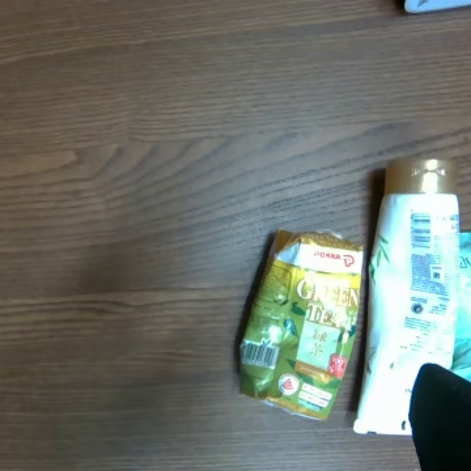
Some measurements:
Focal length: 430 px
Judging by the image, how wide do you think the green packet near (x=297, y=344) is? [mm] ~75 mm
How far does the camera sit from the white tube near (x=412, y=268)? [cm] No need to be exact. ~31 cm
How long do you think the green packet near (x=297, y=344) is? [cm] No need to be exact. ~13 cm
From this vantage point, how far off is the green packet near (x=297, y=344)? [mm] ~311 mm
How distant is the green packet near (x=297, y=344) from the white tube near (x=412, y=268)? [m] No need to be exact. ~0.10 m
